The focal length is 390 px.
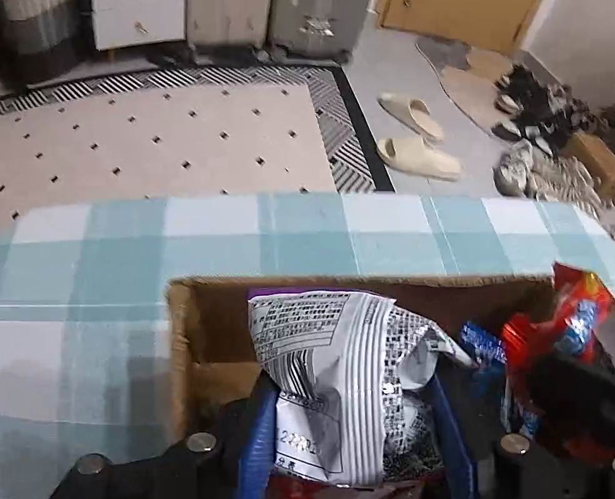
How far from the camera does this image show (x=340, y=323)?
115 millimetres

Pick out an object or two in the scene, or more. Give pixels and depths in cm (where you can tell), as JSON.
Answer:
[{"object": "table", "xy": [58, 279], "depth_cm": 30.3}, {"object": "red pack", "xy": [564, 316]}, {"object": "crumpled white-and-grey snack bag", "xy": [339, 366], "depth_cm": 10.7}, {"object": "open cardboard box", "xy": [183, 354], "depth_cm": 17.5}]

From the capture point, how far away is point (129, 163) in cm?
114.3

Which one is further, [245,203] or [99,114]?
[99,114]

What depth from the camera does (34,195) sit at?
102.5 centimetres

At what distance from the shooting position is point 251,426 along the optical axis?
0.295ft

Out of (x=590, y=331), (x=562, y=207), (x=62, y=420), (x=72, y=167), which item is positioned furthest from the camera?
(x=72, y=167)

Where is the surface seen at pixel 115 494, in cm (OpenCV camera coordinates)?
(-4.5, 5.2, 6.4)

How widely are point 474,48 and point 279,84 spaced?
153.4cm

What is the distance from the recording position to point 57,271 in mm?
307

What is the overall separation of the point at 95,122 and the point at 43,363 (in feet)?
4.214

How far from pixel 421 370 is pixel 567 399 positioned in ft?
0.228

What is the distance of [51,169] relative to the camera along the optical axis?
109.6cm

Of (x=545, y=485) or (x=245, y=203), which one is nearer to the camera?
(x=545, y=485)

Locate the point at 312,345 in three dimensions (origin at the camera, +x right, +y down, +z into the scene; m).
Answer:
(0.001, 0.028, 0.113)

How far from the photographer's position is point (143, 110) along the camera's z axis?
51.33 inches

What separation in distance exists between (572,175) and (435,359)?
5.307 feet

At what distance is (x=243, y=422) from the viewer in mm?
92
